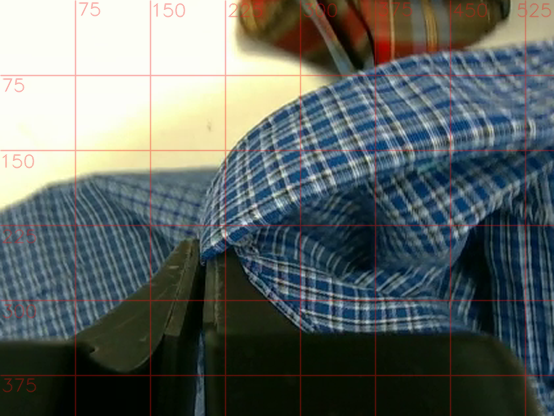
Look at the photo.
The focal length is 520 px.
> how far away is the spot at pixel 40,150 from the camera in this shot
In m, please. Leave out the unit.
0.314
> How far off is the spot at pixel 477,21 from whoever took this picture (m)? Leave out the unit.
0.292
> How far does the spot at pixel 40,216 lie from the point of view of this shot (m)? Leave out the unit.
0.276
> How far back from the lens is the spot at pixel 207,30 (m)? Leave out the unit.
0.315
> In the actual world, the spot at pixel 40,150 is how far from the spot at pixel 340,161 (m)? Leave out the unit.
0.251
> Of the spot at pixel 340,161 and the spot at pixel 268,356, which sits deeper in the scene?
spot at pixel 340,161
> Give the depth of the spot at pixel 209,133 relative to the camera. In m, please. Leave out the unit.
0.311
